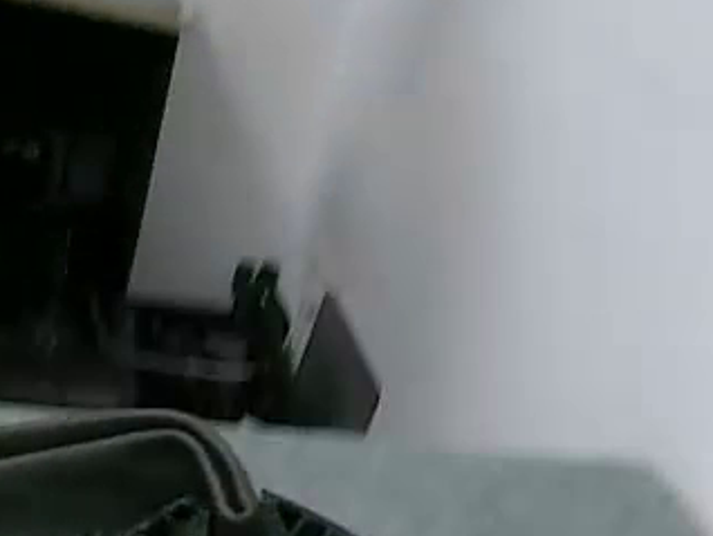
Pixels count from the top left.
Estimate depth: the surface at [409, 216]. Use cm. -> 115.9
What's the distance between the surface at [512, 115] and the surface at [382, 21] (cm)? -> 34.0
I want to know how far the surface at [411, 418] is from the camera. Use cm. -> 111.0
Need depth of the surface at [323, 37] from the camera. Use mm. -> 1347
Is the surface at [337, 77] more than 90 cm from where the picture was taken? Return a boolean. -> true
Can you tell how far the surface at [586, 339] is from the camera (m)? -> 0.843
